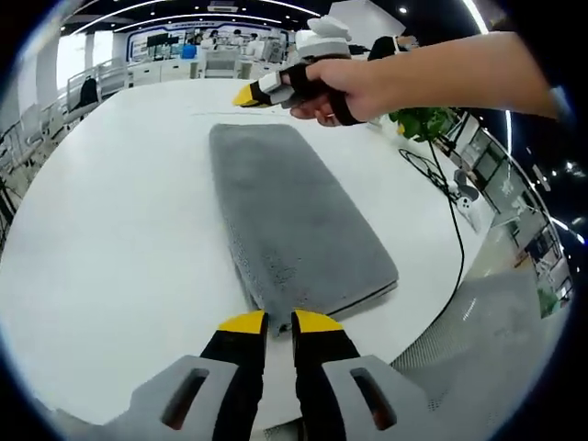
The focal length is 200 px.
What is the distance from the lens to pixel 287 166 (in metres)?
0.286

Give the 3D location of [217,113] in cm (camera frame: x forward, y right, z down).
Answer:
(42.0, -18.0, -28.3)

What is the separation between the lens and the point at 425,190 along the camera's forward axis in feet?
1.510

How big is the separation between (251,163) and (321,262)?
0.573 ft

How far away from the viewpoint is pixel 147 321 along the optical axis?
12.4 cm

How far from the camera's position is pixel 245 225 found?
0.661 ft

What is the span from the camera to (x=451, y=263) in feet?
0.930

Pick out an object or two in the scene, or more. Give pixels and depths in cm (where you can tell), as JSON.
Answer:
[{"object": "grey towel", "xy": [294, 220], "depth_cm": 22.1}, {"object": "white table", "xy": [110, 229]}, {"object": "potted plant", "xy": [423, 124], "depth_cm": 52.8}, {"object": "black cable", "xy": [455, 211]}, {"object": "grey mesh chair", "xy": [478, 358]}]

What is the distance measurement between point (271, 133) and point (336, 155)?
0.153 meters

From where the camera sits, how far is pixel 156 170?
241 millimetres

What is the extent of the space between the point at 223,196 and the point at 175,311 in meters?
0.142

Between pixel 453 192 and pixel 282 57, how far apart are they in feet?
11.139

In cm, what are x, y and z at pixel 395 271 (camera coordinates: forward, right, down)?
(20.3, 12.9, 5.7)

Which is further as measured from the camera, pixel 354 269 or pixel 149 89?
pixel 149 89

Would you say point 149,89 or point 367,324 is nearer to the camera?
point 367,324

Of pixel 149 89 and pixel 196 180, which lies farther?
pixel 149 89

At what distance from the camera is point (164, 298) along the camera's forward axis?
5.64 inches

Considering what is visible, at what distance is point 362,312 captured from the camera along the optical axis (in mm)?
184
